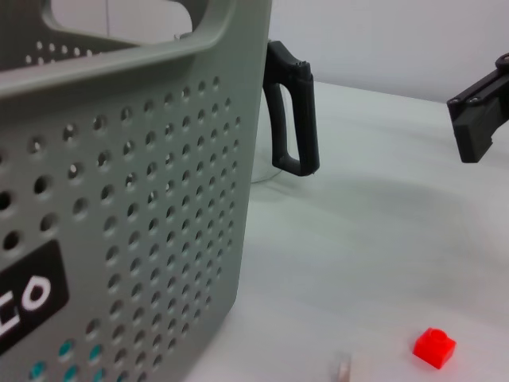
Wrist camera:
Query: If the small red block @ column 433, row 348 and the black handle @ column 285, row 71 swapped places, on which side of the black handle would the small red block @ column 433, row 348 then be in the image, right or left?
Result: left
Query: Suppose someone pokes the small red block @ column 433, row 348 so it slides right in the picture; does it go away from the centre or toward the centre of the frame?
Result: away from the centre
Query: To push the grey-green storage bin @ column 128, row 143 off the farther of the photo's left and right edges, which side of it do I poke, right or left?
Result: left
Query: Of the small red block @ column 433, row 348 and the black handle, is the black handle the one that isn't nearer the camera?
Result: yes
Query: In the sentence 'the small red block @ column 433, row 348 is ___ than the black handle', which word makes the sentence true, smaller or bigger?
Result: smaller
